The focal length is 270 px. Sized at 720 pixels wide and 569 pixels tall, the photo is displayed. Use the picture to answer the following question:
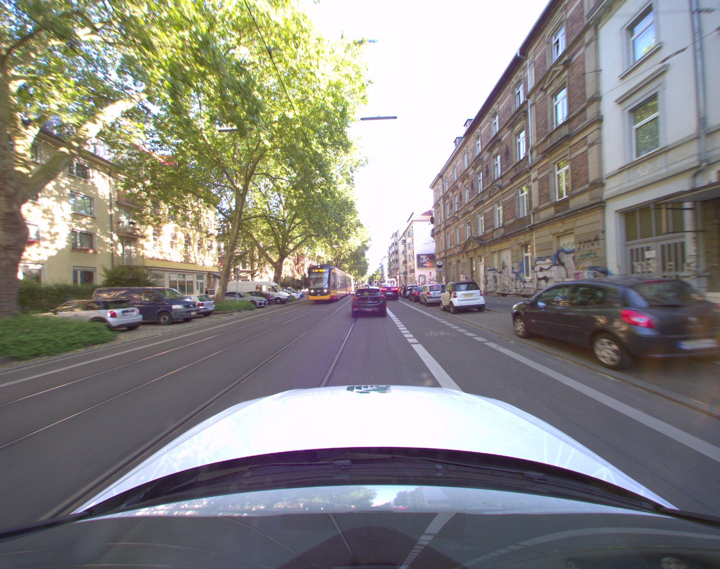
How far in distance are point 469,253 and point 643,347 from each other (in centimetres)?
2401

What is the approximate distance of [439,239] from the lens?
3748cm

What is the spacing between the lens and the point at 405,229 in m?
65.3

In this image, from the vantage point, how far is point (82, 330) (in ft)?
29.5

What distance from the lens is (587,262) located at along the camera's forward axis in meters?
12.3

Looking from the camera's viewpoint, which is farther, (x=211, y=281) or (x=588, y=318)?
(x=211, y=281)

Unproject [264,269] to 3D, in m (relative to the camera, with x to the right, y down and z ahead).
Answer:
(-21.62, -2.96, 57.96)

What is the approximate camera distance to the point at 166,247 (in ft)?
96.8

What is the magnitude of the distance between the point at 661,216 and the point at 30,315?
21.6 meters

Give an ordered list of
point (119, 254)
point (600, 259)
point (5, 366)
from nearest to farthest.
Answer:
point (5, 366) < point (600, 259) < point (119, 254)

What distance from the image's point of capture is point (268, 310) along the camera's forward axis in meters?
20.7

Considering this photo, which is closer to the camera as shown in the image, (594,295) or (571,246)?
(594,295)

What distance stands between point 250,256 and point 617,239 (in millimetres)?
45487

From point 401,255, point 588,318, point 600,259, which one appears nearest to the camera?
point 588,318

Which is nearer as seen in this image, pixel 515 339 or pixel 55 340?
pixel 515 339

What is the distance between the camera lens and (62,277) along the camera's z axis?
1929 centimetres

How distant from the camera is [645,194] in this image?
9.74 meters

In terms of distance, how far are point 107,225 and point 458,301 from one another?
28.6 metres

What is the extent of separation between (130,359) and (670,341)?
1041 centimetres

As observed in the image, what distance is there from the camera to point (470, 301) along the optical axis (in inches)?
500

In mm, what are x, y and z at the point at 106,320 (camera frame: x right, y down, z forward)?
(-10441, 1496, 10878)

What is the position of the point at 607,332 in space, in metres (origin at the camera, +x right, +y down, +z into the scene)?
(4.13, 0.84, 4.59)

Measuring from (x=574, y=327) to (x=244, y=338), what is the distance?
28.1 ft
